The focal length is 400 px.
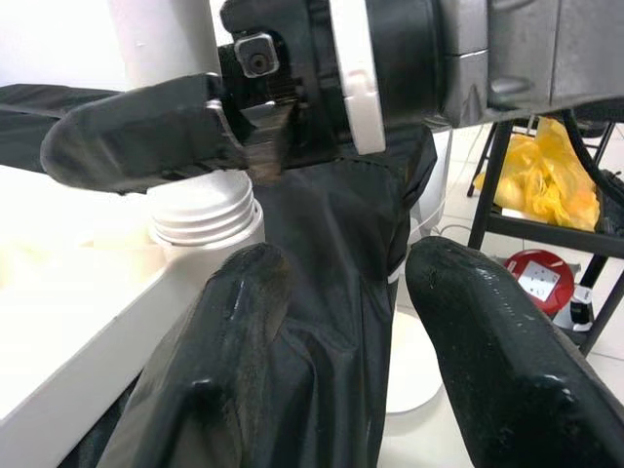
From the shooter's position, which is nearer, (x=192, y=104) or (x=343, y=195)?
(x=192, y=104)

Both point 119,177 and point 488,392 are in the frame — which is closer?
point 488,392

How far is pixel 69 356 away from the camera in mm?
113

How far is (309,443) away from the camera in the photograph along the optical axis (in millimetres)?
129

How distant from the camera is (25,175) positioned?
0.667 feet

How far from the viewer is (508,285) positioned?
6.9 centimetres

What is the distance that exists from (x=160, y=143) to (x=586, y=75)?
0.100m

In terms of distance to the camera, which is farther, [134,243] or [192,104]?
[134,243]

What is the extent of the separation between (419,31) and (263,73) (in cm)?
4.1

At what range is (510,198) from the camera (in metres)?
0.826

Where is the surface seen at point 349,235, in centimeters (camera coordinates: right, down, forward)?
(1.9, 0.2, 22.4)

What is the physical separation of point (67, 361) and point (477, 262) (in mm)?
113

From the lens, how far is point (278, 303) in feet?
0.284

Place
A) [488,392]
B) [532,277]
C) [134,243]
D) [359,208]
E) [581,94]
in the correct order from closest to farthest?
1. [488,392]
2. [581,94]
3. [134,243]
4. [359,208]
5. [532,277]

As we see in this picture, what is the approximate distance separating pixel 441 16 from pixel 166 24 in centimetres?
7.6

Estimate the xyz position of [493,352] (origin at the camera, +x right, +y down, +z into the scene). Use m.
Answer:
(0.028, 0.019, 0.061)

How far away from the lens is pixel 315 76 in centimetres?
10.5

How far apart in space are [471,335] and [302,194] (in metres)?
0.199

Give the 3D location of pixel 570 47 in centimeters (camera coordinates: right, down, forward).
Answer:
(5.5, -4.0, 8.5)

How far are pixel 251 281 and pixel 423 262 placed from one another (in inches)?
1.58

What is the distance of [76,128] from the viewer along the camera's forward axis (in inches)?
3.66

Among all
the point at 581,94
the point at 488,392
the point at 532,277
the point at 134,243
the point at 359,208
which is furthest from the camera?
the point at 532,277

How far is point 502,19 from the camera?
0.289 feet
